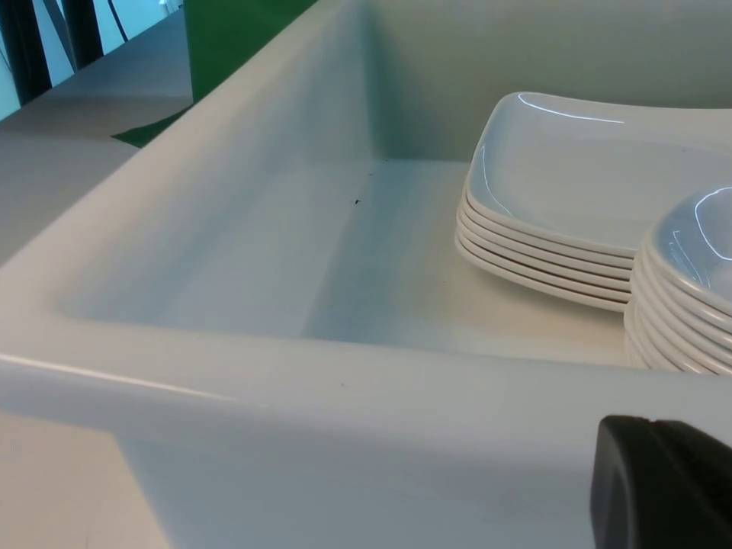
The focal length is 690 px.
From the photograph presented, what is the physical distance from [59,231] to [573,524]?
15.5cm

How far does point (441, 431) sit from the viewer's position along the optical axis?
0.451 feet

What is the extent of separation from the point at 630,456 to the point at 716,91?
54.9cm

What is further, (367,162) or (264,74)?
(367,162)

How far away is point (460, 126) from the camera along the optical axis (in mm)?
592

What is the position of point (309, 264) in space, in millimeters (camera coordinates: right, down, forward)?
(-34, -6, 414)

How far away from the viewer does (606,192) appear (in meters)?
0.45

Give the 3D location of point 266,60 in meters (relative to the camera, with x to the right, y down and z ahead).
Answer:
(-0.052, -0.112, 0.366)

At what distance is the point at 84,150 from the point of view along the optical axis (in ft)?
2.11

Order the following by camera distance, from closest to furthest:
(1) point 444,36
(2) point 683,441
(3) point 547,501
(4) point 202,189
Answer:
(2) point 683,441 → (3) point 547,501 → (4) point 202,189 → (1) point 444,36

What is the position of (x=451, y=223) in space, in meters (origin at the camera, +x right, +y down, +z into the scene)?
(0.063, -0.038, 0.510)

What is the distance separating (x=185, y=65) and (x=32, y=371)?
31.69 inches

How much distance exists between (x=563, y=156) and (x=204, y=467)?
0.37 m

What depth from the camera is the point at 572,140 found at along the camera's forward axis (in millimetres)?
506

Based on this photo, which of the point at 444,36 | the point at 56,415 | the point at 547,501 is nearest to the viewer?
the point at 547,501

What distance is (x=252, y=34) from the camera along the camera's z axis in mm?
612

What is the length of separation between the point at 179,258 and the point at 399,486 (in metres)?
0.13

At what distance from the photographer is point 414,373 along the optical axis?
15.0cm

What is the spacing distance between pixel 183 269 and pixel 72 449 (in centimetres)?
13.8

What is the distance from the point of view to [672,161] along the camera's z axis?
1.597ft

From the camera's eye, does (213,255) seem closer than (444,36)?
Yes

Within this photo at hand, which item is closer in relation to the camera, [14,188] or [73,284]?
[73,284]

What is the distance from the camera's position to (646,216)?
427mm
